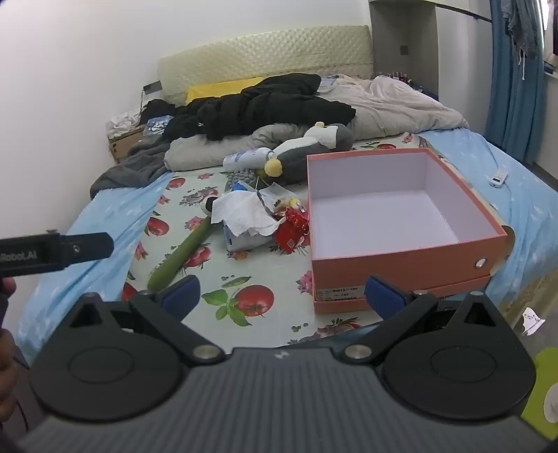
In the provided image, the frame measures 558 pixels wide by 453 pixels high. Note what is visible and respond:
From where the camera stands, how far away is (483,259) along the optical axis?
1.001 feet

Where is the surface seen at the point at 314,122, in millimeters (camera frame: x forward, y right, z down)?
(835, 107, -318)

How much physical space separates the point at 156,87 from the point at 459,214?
2.359m

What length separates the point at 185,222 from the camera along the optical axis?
2.147 feet

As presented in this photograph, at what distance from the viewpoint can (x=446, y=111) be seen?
3.303ft

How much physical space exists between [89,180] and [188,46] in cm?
135.1

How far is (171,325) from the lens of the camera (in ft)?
0.209

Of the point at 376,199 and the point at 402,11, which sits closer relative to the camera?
the point at 376,199

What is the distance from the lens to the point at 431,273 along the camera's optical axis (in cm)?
32.3

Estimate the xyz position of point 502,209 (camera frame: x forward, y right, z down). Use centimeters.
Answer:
(48.5, 55.9, -1.5)

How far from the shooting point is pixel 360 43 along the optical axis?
1783mm

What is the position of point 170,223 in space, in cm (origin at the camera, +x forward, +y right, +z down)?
(65.0, -30.3, 2.0)

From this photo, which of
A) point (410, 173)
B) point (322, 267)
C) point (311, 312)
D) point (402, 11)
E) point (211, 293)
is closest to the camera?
point (322, 267)

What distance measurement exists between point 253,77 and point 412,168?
1744 millimetres

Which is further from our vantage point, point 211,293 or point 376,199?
point 376,199

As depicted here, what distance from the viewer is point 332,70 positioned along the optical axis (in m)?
1.902

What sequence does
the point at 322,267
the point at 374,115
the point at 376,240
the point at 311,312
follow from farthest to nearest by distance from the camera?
the point at 374,115
the point at 376,240
the point at 311,312
the point at 322,267

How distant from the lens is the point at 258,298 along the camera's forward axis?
430 millimetres

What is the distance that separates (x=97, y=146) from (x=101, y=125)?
0.184m

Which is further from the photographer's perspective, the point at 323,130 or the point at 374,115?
the point at 374,115

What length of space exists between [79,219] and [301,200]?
2.793 feet

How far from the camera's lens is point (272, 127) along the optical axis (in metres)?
0.875

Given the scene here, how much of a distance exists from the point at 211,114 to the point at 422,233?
2.670 feet
